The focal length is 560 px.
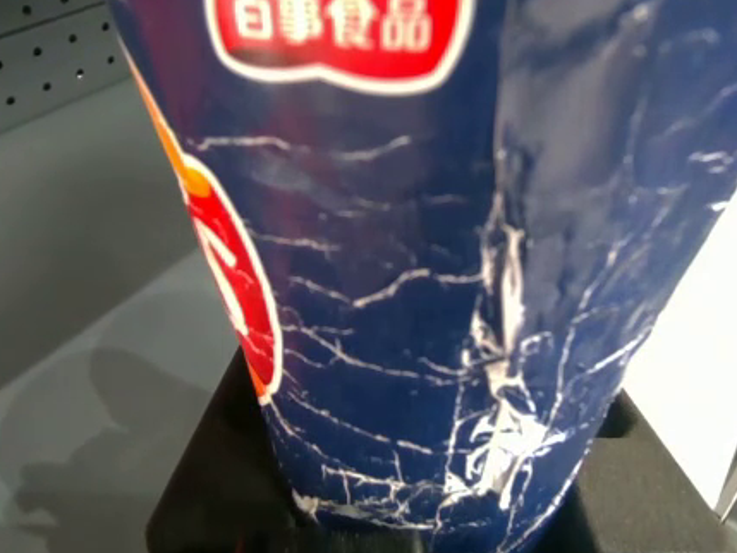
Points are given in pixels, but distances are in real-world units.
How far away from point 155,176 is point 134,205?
28mm

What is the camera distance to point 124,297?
0.292 metres

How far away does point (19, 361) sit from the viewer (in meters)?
0.258

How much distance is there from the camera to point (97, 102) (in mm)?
385

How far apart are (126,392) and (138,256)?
8.4cm

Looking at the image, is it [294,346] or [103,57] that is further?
[103,57]

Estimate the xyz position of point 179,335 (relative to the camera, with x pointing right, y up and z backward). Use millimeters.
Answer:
(-95, -30, -284)

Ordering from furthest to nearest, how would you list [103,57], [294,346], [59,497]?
1. [103,57]
2. [59,497]
3. [294,346]

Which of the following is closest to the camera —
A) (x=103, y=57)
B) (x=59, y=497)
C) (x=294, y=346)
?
(x=294, y=346)

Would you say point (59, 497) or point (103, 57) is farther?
point (103, 57)

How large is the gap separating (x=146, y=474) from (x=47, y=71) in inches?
10.42

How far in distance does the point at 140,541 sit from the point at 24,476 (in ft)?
0.185

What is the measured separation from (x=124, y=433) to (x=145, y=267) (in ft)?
0.319

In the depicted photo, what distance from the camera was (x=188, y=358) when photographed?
0.909 feet

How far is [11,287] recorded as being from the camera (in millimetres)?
281

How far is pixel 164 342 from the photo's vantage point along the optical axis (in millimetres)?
280

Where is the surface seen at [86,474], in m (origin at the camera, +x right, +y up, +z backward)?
(-0.119, -0.084, -0.233)

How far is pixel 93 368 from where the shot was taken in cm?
26.4

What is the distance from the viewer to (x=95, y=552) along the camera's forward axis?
0.216m

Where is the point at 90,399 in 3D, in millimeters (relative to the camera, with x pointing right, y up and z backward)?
(-127, -56, -254)

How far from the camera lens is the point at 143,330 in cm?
28.2

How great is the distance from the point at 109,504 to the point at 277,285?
221mm
